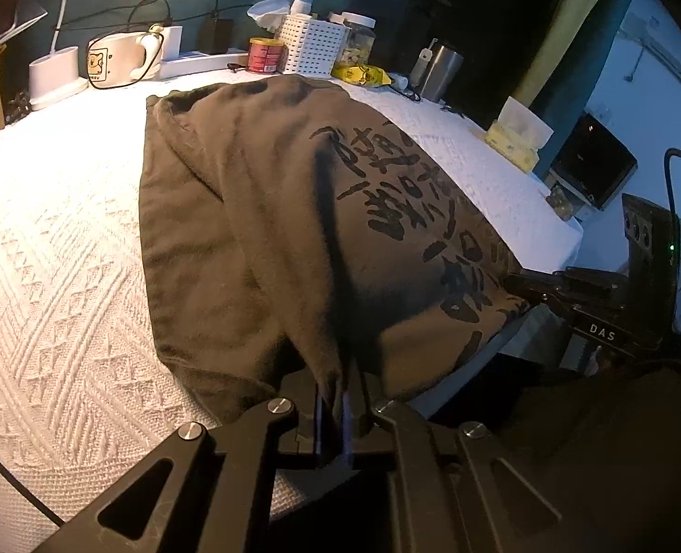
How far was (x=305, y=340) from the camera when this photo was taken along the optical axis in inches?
4.19

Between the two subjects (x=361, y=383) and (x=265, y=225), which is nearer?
(x=361, y=383)

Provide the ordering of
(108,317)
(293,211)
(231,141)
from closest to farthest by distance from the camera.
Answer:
(108,317)
(293,211)
(231,141)

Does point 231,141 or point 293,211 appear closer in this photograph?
point 293,211

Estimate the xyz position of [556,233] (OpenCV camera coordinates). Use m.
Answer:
(0.347, -0.070, 0.357)

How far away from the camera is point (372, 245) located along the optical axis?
158 millimetres

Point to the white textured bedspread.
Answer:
[52,260]

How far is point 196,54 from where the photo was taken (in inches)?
12.30

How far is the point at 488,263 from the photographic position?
0.683 ft

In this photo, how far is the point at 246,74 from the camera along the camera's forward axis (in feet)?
1.160

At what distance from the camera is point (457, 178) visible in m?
0.316

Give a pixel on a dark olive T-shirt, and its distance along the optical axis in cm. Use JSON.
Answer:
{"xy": [283, 203], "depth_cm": 14.7}

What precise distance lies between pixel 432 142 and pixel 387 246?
297 mm

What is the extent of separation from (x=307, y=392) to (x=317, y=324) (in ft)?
0.096

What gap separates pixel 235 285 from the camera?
0.126 metres

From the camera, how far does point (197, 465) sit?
0.051 meters

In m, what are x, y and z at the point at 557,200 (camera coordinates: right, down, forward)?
(0.410, -0.143, 0.409)

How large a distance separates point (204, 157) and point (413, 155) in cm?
18.6

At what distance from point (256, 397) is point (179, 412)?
3.4cm
